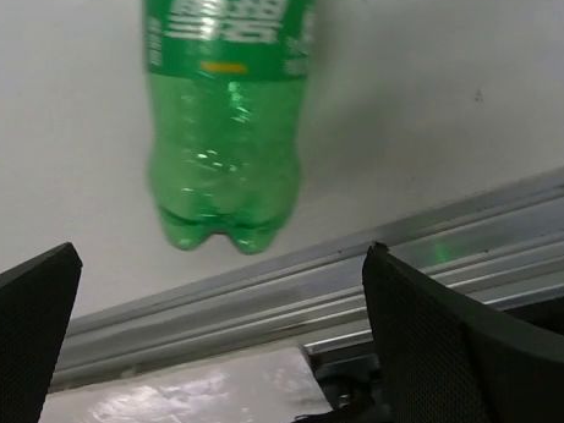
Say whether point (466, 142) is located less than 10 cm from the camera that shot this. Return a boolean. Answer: false
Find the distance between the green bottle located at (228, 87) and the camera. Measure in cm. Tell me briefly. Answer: Depth: 16 cm.
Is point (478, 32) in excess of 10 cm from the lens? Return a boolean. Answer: true
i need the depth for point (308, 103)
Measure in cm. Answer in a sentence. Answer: I'd say 22 cm.
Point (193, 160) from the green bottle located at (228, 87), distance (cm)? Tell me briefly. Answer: 3 cm
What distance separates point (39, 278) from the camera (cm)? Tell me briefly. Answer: Around 12 cm.
